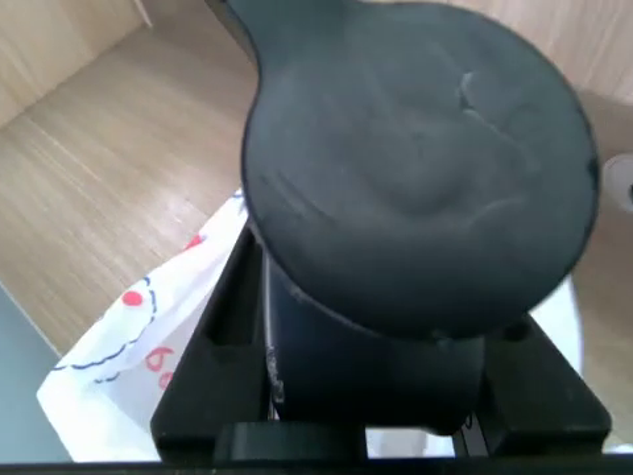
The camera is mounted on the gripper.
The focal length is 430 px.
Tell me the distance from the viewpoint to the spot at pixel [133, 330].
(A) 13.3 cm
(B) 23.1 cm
B
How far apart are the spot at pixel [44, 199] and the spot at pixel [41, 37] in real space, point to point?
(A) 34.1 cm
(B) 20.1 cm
B
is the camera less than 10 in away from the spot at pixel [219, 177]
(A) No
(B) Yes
A
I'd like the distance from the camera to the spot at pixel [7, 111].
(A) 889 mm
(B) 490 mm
B
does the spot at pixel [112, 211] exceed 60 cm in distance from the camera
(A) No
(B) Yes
A
